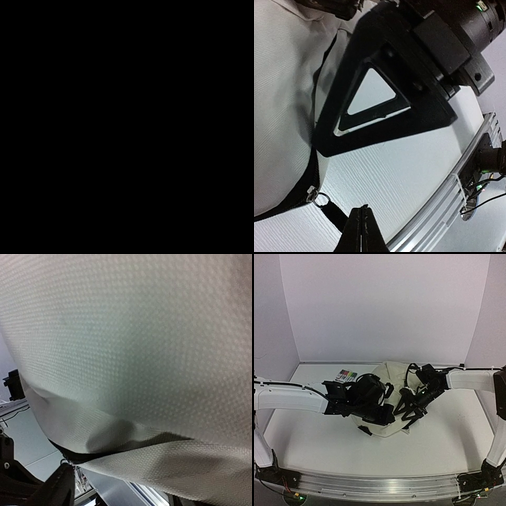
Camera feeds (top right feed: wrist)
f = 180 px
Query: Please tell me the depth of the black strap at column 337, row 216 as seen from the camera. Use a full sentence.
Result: The black strap at column 337, row 216 is at a depth of 8.8 inches.
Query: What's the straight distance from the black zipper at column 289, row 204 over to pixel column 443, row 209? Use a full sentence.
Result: As the crow flies, the black zipper at column 289, row 204 to pixel column 443, row 209 is 11.5 inches.
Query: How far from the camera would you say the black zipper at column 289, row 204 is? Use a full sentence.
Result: The range from the camera to the black zipper at column 289, row 204 is 7.5 inches.
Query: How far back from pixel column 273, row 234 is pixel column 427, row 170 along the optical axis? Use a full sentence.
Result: The range offset of pixel column 427, row 170 beyond pixel column 273, row 234 is 6.4 inches.
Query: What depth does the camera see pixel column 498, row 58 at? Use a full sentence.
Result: The z-distance from the camera to pixel column 498, row 58 is 16.2 inches.
